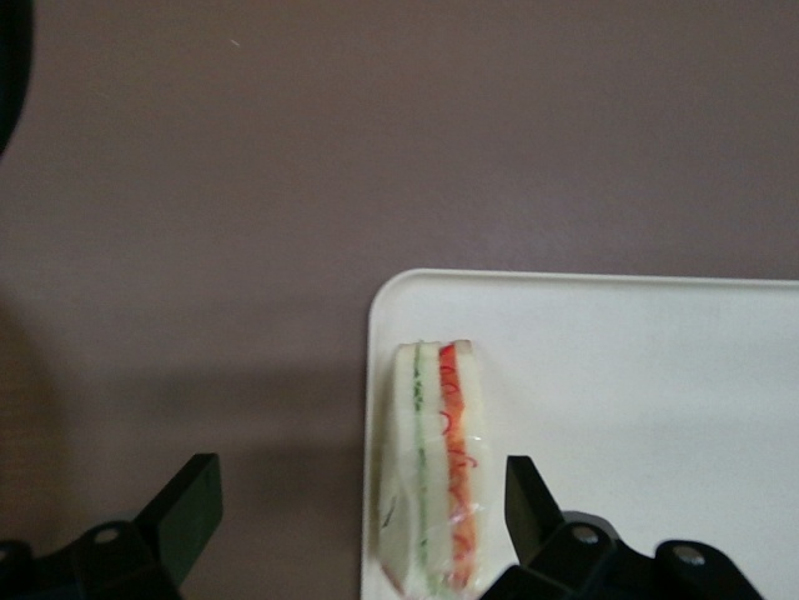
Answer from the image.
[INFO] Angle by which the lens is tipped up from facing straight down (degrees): 2 deg
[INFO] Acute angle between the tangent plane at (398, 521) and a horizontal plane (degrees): 66 deg
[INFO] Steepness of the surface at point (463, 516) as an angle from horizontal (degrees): 22 deg
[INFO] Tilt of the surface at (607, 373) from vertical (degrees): 90 deg
